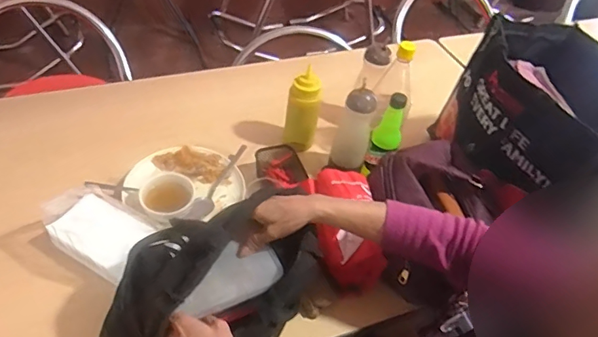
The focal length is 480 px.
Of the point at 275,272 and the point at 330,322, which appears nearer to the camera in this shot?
the point at 275,272

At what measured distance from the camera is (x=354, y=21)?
108.16 inches

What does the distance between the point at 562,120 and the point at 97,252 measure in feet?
2.502

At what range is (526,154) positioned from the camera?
2.627ft

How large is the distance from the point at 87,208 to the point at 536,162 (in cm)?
74.8

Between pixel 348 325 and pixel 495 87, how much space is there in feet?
1.570

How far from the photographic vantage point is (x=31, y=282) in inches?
32.13

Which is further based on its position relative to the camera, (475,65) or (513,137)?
(475,65)

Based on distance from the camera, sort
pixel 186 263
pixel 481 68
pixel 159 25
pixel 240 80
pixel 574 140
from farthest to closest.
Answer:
pixel 159 25 > pixel 240 80 > pixel 481 68 > pixel 574 140 > pixel 186 263

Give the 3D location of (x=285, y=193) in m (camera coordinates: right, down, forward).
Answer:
(-0.020, 0.036, 0.688)

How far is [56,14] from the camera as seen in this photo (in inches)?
90.94

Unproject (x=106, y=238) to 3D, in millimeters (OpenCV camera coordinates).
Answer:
(-311, 113, 761)

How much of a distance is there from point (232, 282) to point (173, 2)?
6.723ft

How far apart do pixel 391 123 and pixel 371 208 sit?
0.930 ft

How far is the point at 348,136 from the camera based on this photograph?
0.956 metres

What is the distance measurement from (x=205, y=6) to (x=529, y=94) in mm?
1936

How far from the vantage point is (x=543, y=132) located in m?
0.787

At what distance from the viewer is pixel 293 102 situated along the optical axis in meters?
0.946

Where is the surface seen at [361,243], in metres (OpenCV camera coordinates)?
(0.096, 0.116, 0.739)

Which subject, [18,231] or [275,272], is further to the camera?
[18,231]

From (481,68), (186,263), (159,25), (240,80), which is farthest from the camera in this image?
(159,25)

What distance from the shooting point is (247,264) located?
2.197 feet

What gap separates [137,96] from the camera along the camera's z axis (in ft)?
3.519
